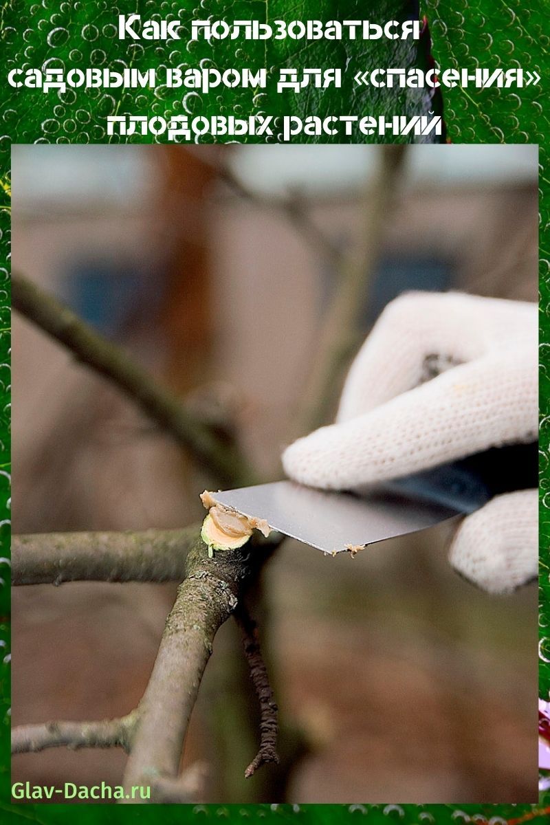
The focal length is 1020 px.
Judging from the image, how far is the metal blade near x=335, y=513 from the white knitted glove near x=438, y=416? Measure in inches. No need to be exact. About 2 inches
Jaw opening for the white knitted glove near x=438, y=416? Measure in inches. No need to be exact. About 4 inches
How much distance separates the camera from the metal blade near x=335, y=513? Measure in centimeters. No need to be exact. About 36 centimeters
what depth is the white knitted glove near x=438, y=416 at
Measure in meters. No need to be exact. About 0.37 meters
